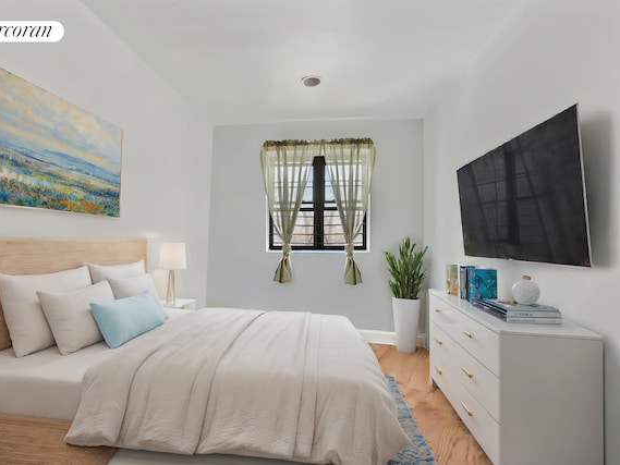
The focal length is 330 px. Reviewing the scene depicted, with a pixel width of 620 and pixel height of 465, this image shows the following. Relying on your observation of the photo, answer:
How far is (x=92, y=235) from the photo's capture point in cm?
237

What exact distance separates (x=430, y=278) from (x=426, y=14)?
2682 millimetres

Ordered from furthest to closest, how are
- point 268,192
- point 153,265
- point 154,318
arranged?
point 268,192 → point 153,265 → point 154,318

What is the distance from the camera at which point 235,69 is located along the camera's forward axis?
2.98 meters

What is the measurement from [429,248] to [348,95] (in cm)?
197

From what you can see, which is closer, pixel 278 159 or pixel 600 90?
pixel 600 90

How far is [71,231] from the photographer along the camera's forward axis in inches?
86.0

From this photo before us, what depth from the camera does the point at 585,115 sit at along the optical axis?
5.58ft

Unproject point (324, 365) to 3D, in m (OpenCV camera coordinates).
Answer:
(0.07, 0.66, 1.62)

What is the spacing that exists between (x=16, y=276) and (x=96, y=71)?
156cm

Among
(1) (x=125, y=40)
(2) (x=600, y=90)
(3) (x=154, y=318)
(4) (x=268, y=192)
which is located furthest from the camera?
(4) (x=268, y=192)

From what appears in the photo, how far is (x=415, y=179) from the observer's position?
418 centimetres

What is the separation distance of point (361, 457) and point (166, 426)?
838 millimetres

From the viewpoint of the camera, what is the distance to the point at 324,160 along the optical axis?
14.1ft

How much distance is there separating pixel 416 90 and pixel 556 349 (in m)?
2.74

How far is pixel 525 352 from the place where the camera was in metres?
1.61

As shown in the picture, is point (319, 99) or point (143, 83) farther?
point (319, 99)

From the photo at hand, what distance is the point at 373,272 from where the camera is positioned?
417 cm

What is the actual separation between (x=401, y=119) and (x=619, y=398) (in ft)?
11.3

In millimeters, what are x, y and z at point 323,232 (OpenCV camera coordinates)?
(163, 0, 4307)

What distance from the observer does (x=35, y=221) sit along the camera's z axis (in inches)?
75.8

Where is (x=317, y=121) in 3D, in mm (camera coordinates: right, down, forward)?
(90, -1439, 4248)

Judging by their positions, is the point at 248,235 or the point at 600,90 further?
the point at 248,235
